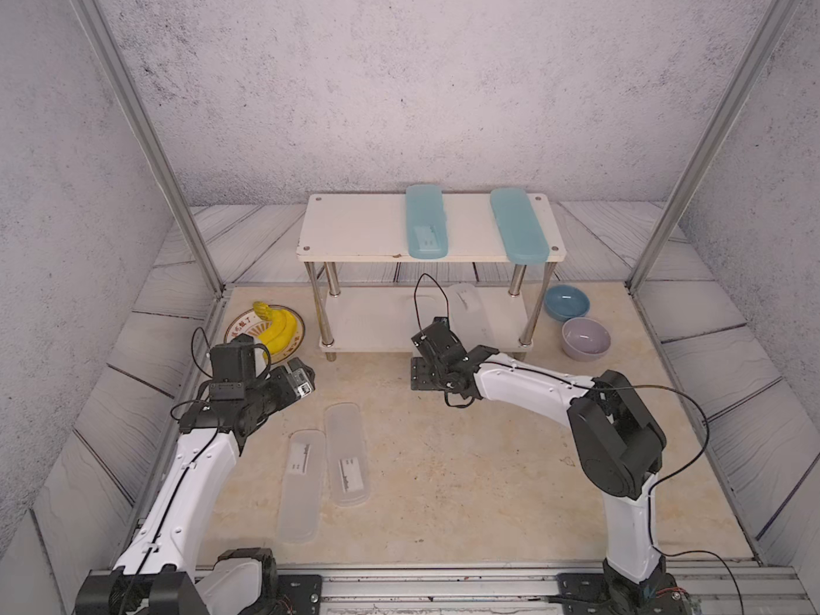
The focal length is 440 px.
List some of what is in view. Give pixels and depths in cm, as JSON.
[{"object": "decorated round plate", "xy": [246, 322], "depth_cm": 114.5}, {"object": "yellow toy banana bunch", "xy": [279, 330], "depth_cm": 106.5}, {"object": "white two-tier shelf", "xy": [367, 294], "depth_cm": 112.7}, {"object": "lilac ceramic bowl", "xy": [583, 339], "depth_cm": 108.1}, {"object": "blue ceramic bowl", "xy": [563, 303], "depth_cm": 116.9}, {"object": "aluminium base rail", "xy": [743, 607], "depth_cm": 72.1}]
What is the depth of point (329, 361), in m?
1.07
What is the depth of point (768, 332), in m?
0.83
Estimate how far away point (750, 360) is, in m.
0.87
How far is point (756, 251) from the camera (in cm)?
85.1
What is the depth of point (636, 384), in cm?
103.0
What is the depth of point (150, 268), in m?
0.97
